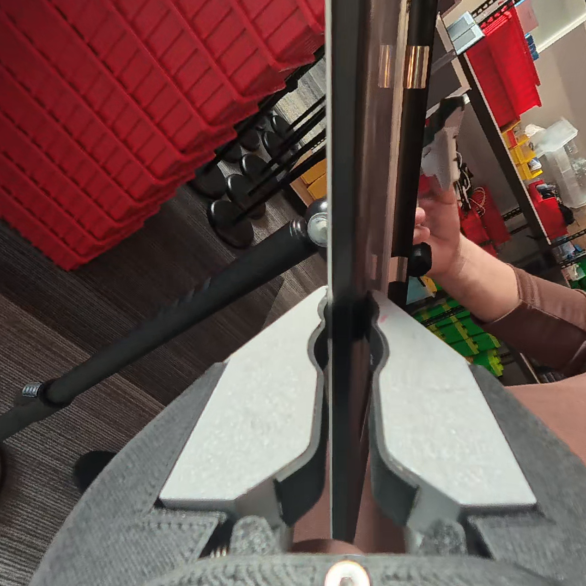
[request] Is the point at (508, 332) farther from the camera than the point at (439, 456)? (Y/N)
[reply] Y.
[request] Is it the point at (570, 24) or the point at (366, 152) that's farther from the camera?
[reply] The point at (570, 24).
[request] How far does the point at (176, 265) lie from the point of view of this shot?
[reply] 148 centimetres.
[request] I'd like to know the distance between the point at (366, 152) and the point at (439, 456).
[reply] 8 centimetres.
